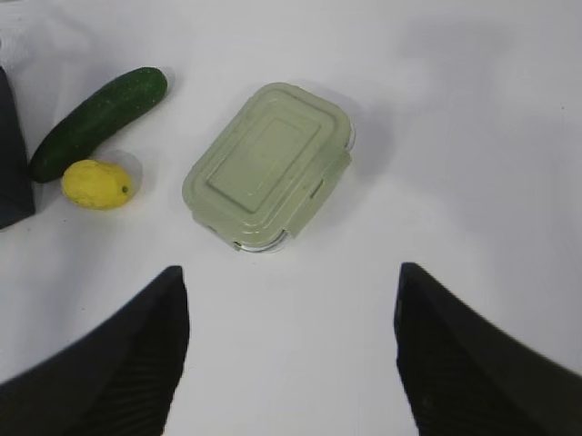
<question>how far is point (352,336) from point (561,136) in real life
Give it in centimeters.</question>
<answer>24.1 cm</answer>
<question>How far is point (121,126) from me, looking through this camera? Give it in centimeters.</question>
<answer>47.5 cm</answer>
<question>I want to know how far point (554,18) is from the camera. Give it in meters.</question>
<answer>0.425 m</answer>
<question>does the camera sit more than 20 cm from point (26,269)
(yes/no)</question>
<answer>Yes</answer>
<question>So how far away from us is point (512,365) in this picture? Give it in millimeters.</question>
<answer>73 mm</answer>
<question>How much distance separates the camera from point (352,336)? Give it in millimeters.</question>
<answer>349 mm</answer>
